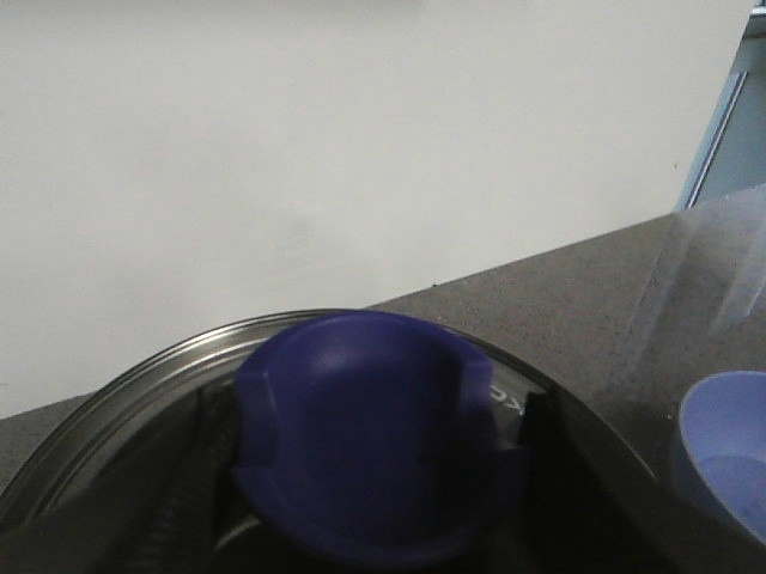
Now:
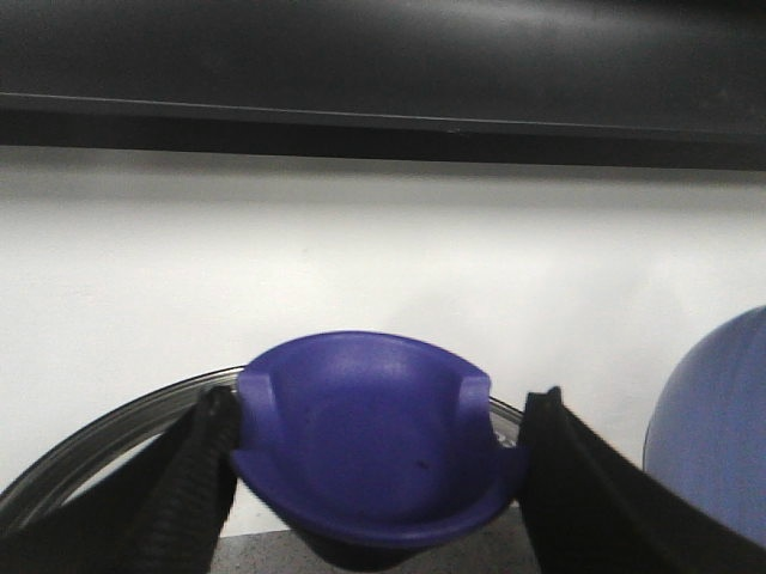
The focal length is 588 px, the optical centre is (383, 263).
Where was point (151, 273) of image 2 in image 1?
out of view
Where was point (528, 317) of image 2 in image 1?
[134, 127]
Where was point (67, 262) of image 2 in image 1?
out of view
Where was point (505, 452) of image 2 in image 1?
on the gripper
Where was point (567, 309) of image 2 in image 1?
[189, 112]
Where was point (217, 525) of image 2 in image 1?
on the gripper
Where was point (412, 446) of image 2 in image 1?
moved
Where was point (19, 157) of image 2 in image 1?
out of view
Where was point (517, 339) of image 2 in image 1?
[128, 158]
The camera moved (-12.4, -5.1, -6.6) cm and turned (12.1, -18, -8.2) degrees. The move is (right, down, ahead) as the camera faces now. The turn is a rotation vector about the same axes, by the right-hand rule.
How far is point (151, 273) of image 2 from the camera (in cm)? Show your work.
Match in image 1: out of view, so can't triangulate
Estimated depth: about 34.4 cm
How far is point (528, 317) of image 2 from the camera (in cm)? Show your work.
Match in image 1: (134, 127)
Lens distortion: small
With the camera's turn undone = (134, 127) rotated by (-12.1, 18, 8.2) degrees = (347, 241)
Parallax in x = 347 - 528 = -181 px
Pixels from centre = 347 - 383 = -36 px
Depth = (focal length * move right - pixels from centre * move ahead) / parallax = (588 * (-12.4) - (-36) * (-6.6)) / (-181) = (-7291.2 - 237.6) / (-181) = -7528.8 / (-181) = 41.6 cm
